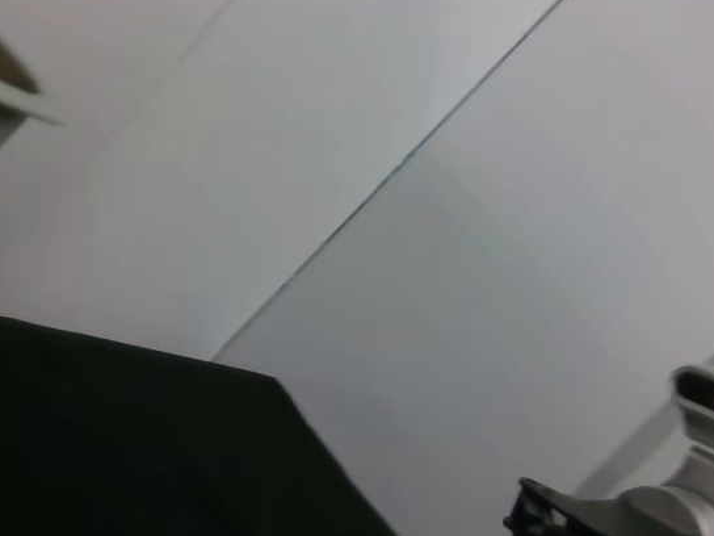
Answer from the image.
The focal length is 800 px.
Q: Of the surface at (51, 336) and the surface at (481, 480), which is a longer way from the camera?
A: The surface at (481, 480).
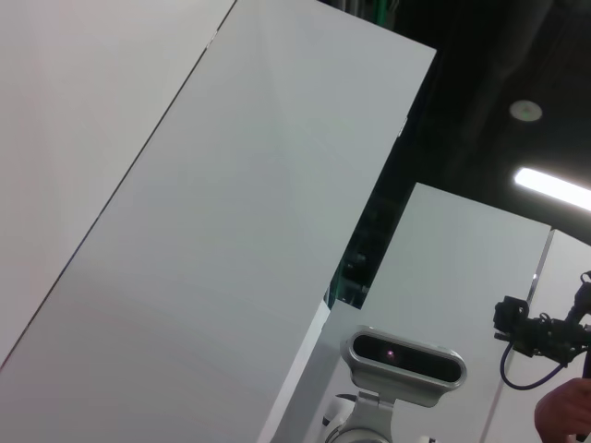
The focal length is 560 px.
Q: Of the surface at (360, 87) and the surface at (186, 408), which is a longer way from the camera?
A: The surface at (360, 87).
